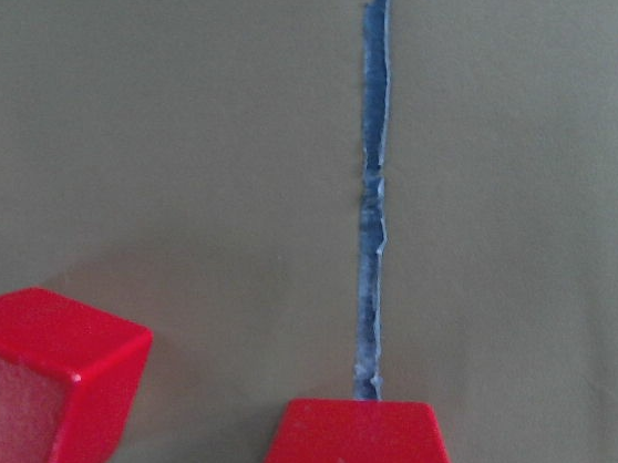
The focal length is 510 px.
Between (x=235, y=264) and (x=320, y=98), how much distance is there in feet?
0.213

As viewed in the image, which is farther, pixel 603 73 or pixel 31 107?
pixel 31 107

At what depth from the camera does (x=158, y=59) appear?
180 millimetres

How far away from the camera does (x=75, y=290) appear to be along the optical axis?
0.188 metres

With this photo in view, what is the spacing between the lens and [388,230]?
6.88 inches

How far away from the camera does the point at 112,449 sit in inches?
7.13

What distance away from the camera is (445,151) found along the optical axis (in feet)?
0.562

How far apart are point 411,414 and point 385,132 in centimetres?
9.3

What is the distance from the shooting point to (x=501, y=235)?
17.1 cm

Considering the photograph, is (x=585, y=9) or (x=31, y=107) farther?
(x=31, y=107)

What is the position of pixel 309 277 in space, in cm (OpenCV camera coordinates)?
(0.0, 1.6, 17.8)

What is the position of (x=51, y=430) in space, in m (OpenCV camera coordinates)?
(-0.068, 0.053, 0.137)

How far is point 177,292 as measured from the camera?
0.603 feet

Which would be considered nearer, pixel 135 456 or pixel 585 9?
pixel 585 9

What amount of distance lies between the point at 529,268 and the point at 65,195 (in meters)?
0.165

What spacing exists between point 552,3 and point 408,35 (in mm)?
47

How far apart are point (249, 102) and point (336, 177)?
0.040 meters

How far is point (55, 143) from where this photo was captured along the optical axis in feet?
0.609

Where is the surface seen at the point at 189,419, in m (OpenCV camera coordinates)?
(-0.043, 0.068, 0.186)

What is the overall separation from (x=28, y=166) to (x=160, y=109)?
54mm

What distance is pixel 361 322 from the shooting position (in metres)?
0.177
